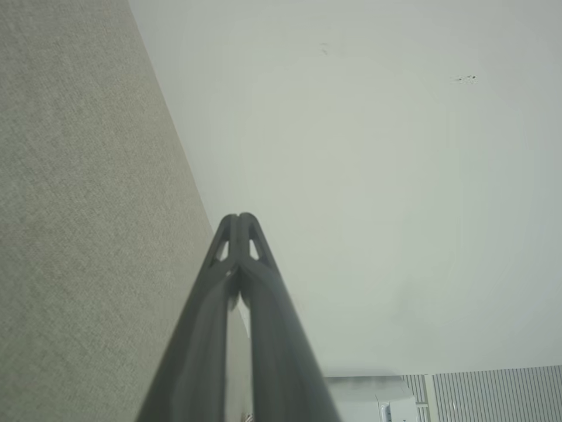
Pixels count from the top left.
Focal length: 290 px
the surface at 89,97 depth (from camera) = 20.6 centimetres
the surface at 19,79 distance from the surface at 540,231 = 106.3 centimetres
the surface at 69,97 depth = 18.6 centimetres
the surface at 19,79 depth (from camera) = 14.6 centimetres
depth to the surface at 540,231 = 79.6 centimetres
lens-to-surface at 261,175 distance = 66.5 centimetres
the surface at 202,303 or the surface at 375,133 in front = The surface at 202,303
